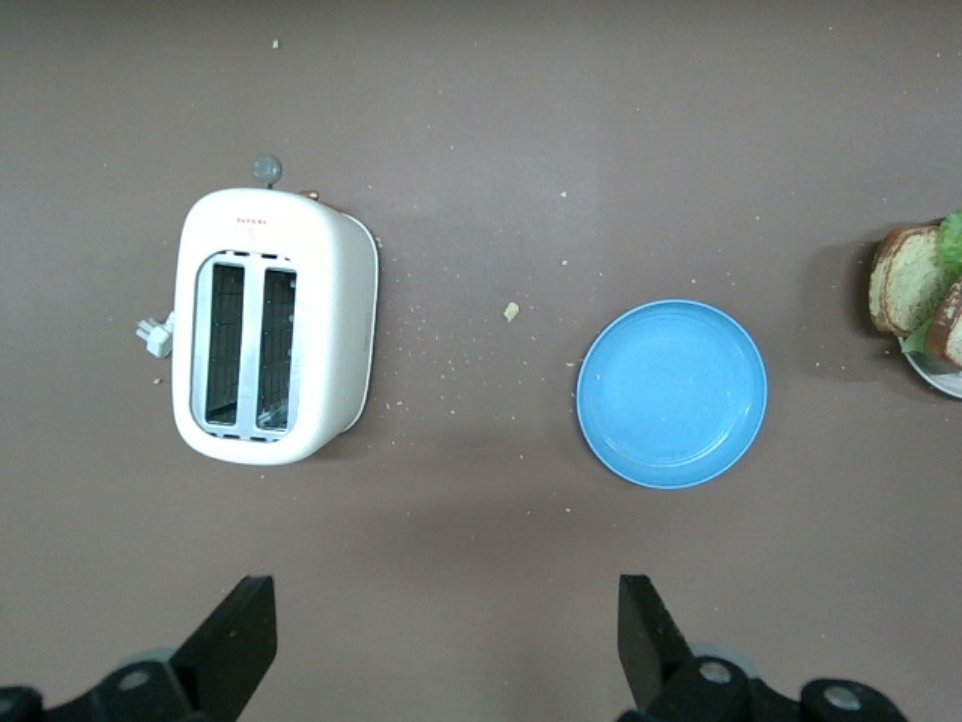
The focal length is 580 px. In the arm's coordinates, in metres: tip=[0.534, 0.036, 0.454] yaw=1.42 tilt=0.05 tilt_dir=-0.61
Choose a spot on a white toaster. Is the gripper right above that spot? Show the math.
White toaster: pixel (275, 292)
Where the gripper would land: (487, 366)
Offset right in the picture ≈ -0.169 m
Offset up in the picture ≈ 0.083 m
Picture right, in the arm's axes = (cos(yaw), sin(yaw)) = (cos(1.42), sin(1.42)) = (0.150, 0.989)
Picture up, in the arm's axes = (-sin(yaw), cos(yaw)) = (-0.989, 0.150)
Move = offset right × picture right + offset up × picture up = -0.169 × (0.150, 0.989) + 0.083 × (-0.989, 0.150) = (-0.107, -0.155) m
Goal = tip + move = (0.534, 0.036) + (-0.107, -0.155) = (0.427, -0.119) m
Length of the move = √((-0.107)² + (-0.155)²) = 0.188 m
Lined up (within 0.02 m)? 0.188 ≥ 0.02, so no
